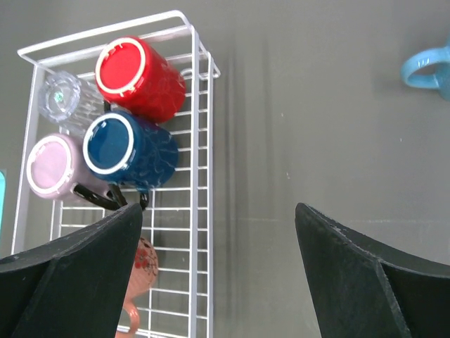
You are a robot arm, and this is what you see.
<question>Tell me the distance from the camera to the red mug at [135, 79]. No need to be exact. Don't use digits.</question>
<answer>Thirty-one centimetres.</answer>
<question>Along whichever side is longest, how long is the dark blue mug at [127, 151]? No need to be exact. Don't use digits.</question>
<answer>Twelve centimetres.</answer>
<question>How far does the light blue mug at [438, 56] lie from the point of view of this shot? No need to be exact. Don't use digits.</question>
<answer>Twenty-six centimetres.</answer>
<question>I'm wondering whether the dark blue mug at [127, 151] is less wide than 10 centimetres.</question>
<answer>Yep.</answer>
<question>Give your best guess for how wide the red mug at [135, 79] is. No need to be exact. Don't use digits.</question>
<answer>Eight centimetres.</answer>
